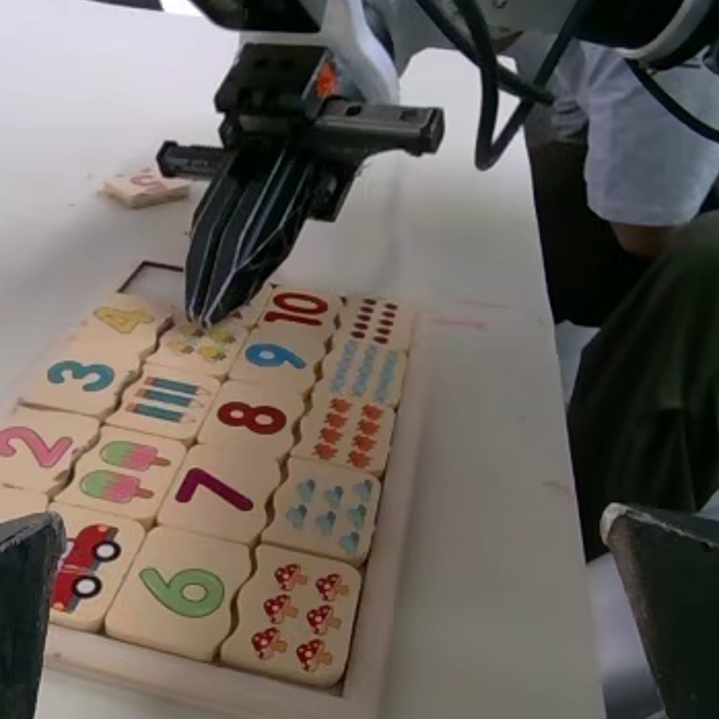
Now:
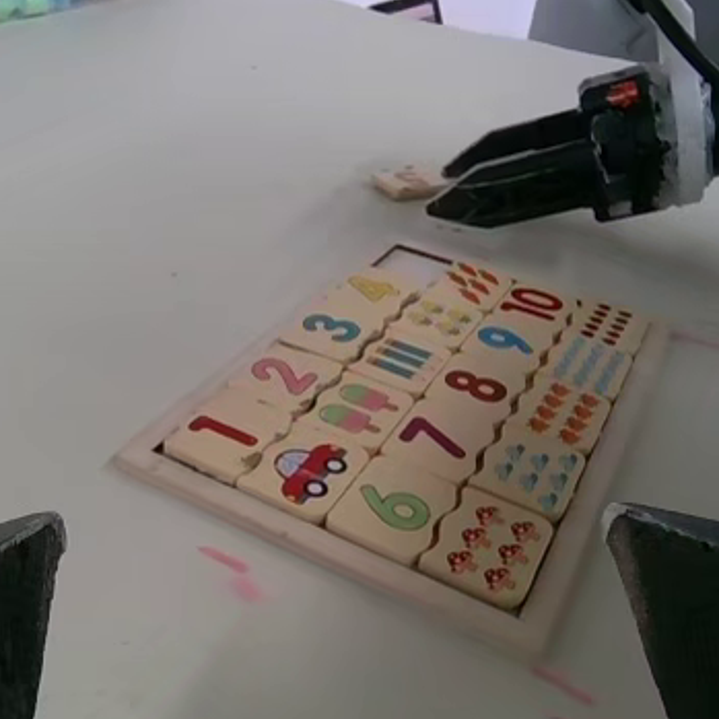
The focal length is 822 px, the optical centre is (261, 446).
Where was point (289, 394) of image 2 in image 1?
[41, 469]
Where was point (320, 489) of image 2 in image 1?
[92, 586]
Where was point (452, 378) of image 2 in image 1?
[224, 412]
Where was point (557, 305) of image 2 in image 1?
[322, 307]
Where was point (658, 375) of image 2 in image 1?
[433, 369]
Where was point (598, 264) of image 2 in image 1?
[354, 254]
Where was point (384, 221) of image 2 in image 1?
[124, 235]
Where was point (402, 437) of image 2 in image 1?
[179, 498]
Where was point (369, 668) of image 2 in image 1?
out of view
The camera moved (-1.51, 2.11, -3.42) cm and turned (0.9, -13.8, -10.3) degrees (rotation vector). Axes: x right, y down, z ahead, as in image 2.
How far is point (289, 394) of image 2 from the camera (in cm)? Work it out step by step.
In image 1: (41, 469)
Lens distortion: small
With the camera's turn undone = (41, 469) rotated by (-0.9, 13.8, 10.3) degrees = (241, 460)
Parallax in y = 460 − 394 = 66 px
Pixels from centre = 460 − 446 = 14 px
Depth = (focal length × move down − pixels from centre × move ahead) / parallax = (822 × 2.11 − 14 × (-3.42)) / 66 = (1734.42 − (-47.88)) / 66 = 1782.3 / 66 = 27.0 cm
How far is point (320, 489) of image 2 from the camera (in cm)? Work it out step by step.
In image 1: (92, 586)
Lens distortion: small
With the camera's turn undone = (92, 586) rotated by (-0.9, 13.8, 10.3) degrees = (268, 582)
Parallax in y = 582 − 489 = 93 px
Pixels from centre = 582 − 446 = 136 px
Depth = (focal length × move down − pixels from centre × move ahead) / parallax = (822 × 2.11 − 136 × (-3.42)) / 93 = (1734.42 − (-465.12)) / 93 = 2199.54 / 93 = 23.7 cm
